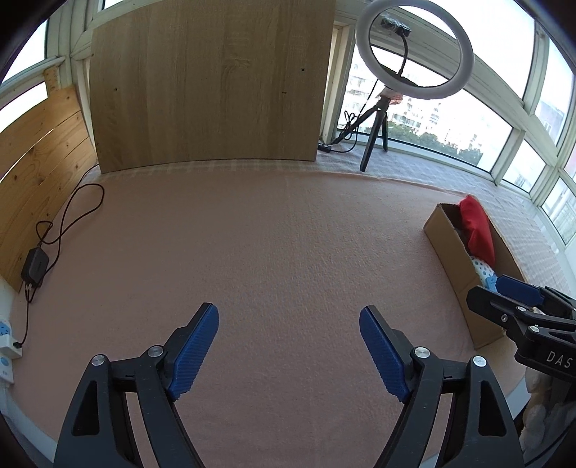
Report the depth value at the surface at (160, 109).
Roughly 34.1 cm.
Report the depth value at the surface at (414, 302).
Roughly 27.3 cm.
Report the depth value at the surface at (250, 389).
Roughly 19.1 cm.
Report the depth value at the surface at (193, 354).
Roughly 7.9 cm.
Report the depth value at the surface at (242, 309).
Roughly 24.8 cm.
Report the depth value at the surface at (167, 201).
Roughly 34.8 cm.
